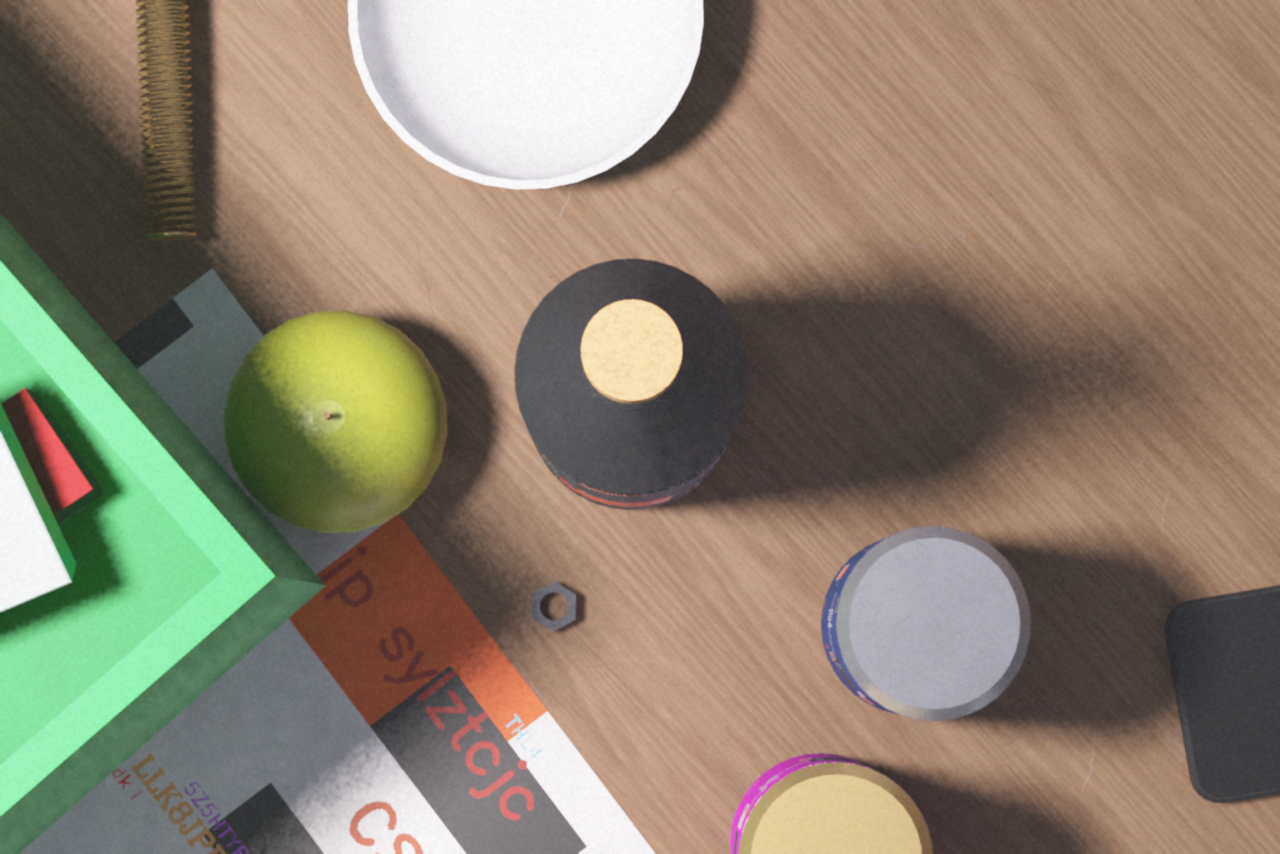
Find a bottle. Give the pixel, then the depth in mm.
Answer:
(631, 382), 1228 mm

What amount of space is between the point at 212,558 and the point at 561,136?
28.5 cm

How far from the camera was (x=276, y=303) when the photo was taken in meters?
1.531

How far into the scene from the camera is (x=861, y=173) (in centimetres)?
153.4

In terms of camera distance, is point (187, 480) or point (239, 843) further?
point (239, 843)

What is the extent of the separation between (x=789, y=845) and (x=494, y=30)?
1.095 feet

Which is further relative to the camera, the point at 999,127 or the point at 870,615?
the point at 999,127

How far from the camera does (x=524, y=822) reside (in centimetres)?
152.1

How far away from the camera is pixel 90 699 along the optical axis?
4.277 feet

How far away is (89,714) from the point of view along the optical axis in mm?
1303

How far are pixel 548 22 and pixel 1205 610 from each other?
324 millimetres

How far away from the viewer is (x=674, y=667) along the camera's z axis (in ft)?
5.002

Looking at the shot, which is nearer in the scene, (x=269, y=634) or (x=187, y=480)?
(x=187, y=480)

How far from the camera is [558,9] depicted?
5.030 ft

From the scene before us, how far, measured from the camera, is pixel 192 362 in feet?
5.018

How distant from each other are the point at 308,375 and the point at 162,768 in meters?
0.168

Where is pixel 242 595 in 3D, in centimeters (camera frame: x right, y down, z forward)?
(-12.5, 5.3, 130.5)

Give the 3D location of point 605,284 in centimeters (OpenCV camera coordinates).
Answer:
(-1.1, -4.6, 132.4)

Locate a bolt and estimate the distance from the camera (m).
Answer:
(166, 119), 1.501 m
